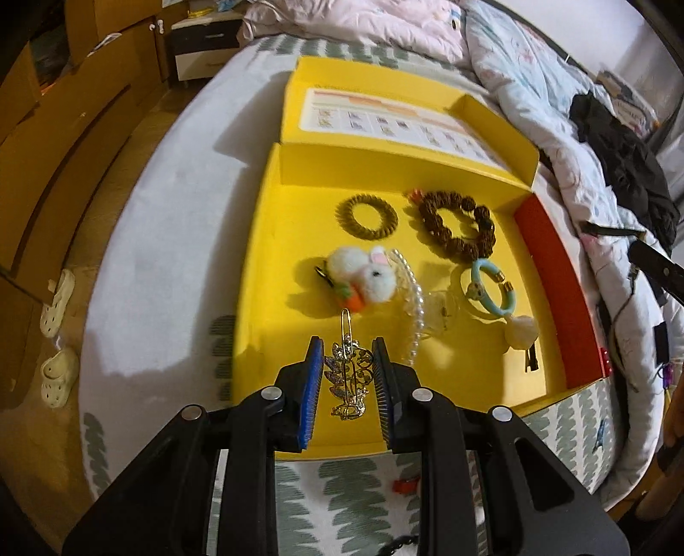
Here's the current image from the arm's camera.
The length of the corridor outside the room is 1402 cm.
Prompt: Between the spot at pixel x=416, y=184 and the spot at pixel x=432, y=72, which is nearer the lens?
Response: Of the spot at pixel x=432, y=72 and the spot at pixel x=416, y=184, the lower depth value goes to the spot at pixel x=416, y=184.

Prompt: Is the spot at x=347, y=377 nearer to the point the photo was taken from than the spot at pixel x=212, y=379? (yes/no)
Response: yes

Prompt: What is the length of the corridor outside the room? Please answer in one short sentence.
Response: The corridor outside the room is 1402 cm long.

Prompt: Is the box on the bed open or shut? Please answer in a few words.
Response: It is open.

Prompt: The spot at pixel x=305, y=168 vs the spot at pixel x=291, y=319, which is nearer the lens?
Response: Between the spot at pixel x=305, y=168 and the spot at pixel x=291, y=319, the one more in the foreground is the spot at pixel x=291, y=319.

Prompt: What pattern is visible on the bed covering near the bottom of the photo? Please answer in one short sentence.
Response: The covering has grey-green, leaf-like shapes with jagged edges on a pale background.

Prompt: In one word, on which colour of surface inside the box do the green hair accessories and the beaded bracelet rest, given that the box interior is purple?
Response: Yellow

